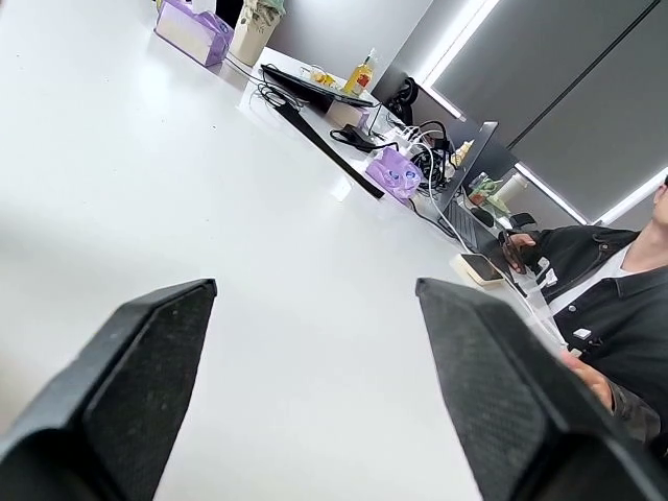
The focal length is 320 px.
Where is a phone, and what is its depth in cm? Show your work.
Location: (476, 265)
Opposite edges: (467, 254), (493, 283)
Span in pixels = √((493 - 467)² + (283 - 254)²) = 39 px
True span ≈ 7.8 cm
Depth = focal length × true span / span in pixels = 320 × 7.8 / 39 = 64.0 cm
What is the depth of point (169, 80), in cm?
42.9
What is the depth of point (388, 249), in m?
0.469
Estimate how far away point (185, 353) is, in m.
0.082
